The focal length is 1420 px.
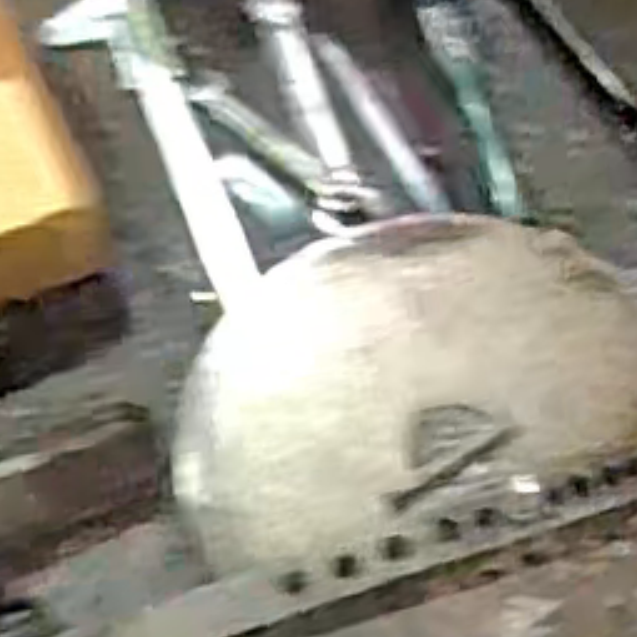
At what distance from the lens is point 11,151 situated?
0.739m

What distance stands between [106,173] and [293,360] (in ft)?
0.818

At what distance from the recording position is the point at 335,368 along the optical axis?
521 millimetres

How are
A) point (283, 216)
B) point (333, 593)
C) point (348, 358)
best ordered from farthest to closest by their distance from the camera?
point (283, 216)
point (348, 358)
point (333, 593)

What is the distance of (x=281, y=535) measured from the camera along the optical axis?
1.595ft

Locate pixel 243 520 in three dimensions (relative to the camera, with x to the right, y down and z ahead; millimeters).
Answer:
(-26, 70, 491)

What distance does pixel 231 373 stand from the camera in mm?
525

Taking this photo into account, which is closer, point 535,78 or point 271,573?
point 271,573

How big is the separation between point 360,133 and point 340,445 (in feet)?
0.875

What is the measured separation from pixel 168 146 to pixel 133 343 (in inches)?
4.28

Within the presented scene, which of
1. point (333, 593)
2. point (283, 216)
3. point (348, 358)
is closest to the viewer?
point (333, 593)

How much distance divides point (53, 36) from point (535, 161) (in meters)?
0.257

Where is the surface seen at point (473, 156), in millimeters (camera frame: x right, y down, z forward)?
(78, -81, 723)

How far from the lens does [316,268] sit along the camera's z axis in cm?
54.4

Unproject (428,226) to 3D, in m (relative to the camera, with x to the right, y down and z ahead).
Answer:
(0.042, -0.035, 0.543)

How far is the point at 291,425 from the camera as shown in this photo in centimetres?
50.9

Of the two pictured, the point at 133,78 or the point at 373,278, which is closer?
the point at 373,278

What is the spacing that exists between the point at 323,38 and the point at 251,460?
0.323 m

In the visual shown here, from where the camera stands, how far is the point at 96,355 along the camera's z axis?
69.5cm

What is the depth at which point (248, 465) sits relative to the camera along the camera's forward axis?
0.502 metres

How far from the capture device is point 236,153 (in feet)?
2.406

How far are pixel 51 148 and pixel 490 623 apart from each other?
1.244 ft

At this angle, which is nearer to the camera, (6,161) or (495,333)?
(495,333)
